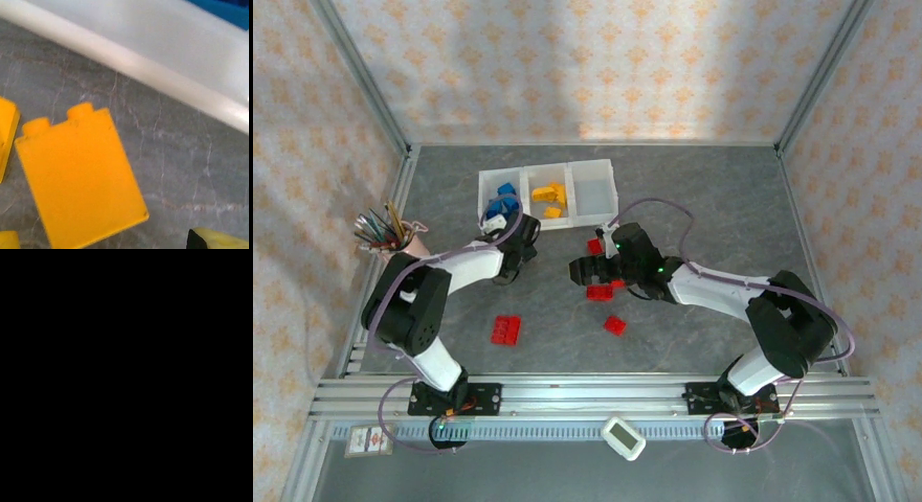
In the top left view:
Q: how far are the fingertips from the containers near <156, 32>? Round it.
0.07 metres, roughly.
